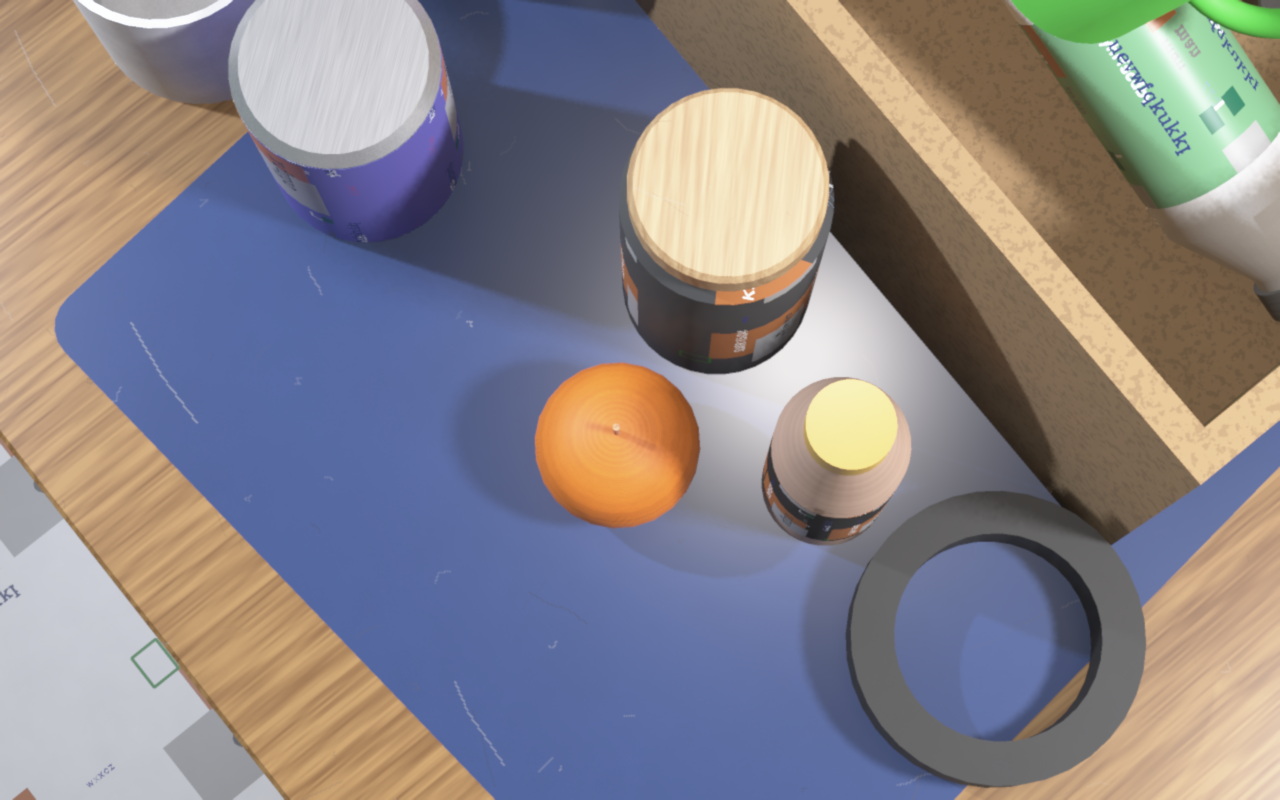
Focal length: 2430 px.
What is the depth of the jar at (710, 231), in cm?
81.4
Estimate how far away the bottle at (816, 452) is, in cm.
83.4
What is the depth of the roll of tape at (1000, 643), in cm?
87.3
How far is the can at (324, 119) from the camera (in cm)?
84.6
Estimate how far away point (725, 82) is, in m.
0.92
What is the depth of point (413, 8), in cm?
84.2
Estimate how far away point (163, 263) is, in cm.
93.8
